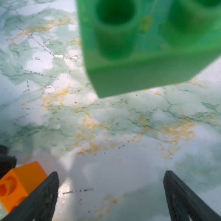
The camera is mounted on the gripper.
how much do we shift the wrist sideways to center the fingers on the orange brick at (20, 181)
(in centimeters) left by 6.2 cm
